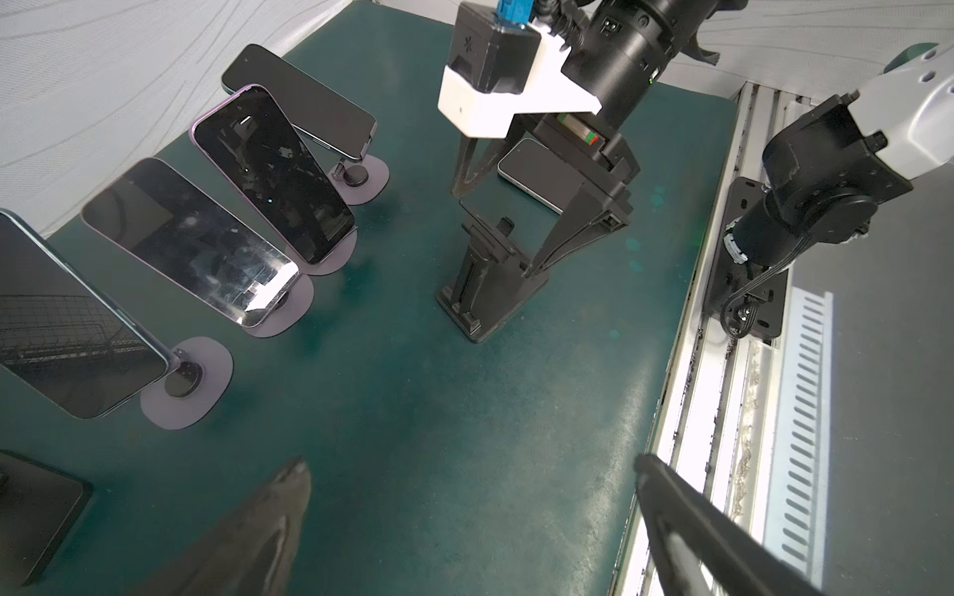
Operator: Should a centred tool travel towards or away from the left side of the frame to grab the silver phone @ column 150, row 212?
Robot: Towards.
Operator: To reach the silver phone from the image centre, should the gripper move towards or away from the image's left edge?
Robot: Towards.
